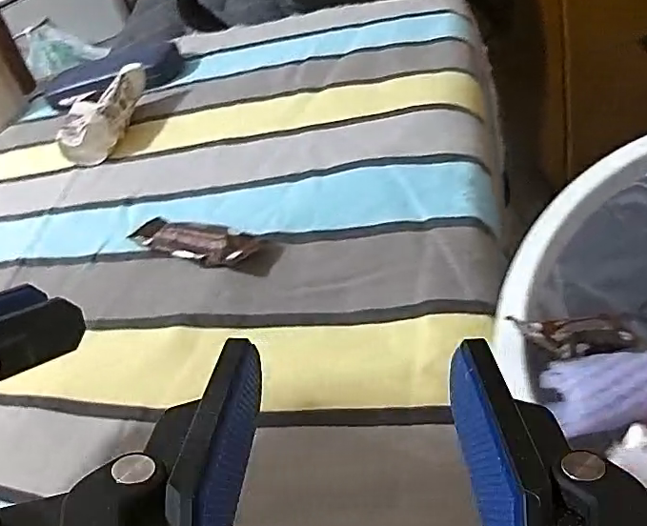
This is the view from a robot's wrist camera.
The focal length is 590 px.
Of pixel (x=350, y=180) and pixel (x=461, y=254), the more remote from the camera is pixel (x=350, y=180).
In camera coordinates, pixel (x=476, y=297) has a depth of 24 centimetres.
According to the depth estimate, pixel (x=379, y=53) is 42 centimetres from the camera.
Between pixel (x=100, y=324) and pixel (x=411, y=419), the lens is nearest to pixel (x=411, y=419).
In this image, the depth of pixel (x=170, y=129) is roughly 42 centimetres.
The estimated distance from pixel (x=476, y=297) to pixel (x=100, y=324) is 19 centimetres.
